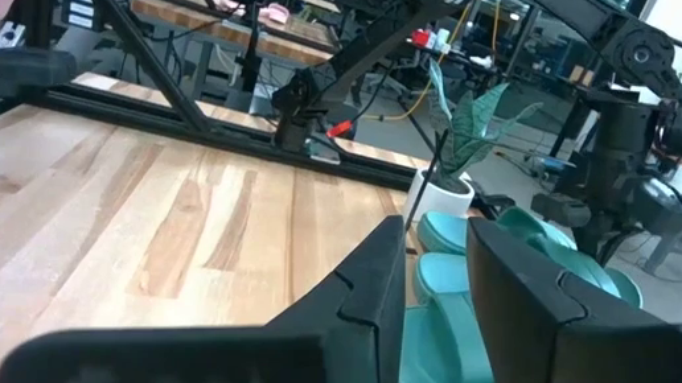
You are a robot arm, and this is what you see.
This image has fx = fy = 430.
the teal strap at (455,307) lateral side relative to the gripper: right
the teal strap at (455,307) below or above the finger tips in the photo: below
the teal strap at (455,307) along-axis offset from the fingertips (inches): 7.4
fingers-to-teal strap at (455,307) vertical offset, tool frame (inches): down 7.0
